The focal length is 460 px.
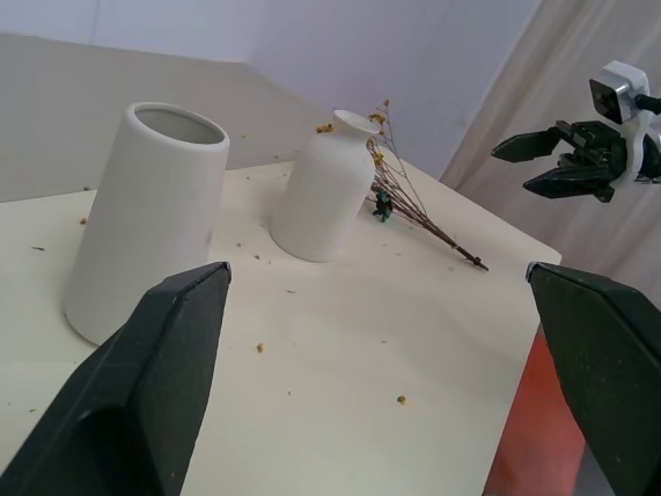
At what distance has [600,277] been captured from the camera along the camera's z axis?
87 millimetres

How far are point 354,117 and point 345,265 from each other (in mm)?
146

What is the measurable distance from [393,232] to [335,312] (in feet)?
0.688

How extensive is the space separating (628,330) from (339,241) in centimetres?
38.6

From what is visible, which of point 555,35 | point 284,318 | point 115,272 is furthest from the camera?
point 555,35

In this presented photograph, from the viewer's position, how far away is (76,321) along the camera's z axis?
0.263 m

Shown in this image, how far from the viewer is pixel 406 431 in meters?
0.313

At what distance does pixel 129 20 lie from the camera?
2.462 ft

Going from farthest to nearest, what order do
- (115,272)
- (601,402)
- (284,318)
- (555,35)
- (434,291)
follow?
(555,35) → (434,291) → (284,318) → (115,272) → (601,402)

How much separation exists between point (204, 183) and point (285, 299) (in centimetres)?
16.3

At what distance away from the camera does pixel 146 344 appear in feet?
0.223

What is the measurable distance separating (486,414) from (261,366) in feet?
0.600

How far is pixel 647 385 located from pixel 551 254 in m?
0.763

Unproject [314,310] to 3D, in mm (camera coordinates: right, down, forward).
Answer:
(-14, 52, 386)

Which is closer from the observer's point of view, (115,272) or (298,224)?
(115,272)

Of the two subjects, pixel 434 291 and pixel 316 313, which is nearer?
pixel 316 313

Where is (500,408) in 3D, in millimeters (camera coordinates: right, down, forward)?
(138, 131, 370)

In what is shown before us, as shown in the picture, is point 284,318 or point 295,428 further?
point 284,318

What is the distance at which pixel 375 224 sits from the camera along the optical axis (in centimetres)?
57.7

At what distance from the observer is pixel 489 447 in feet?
1.077

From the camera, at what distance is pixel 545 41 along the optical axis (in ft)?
4.879

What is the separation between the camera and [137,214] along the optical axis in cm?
23.0

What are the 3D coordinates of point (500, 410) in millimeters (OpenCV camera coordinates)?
(137, 132, 367)
